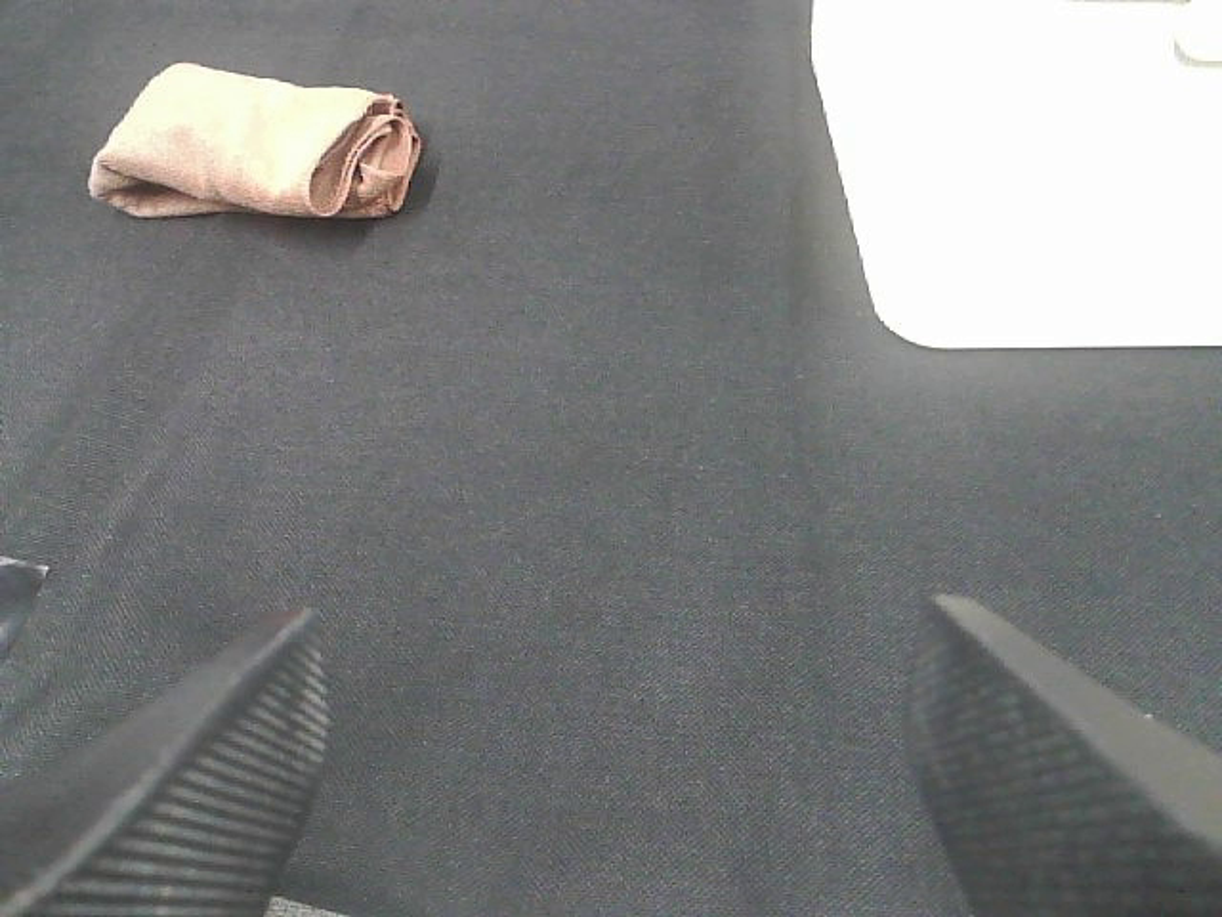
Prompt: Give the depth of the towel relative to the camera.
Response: 0.540 metres

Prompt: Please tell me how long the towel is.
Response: 0.173 metres

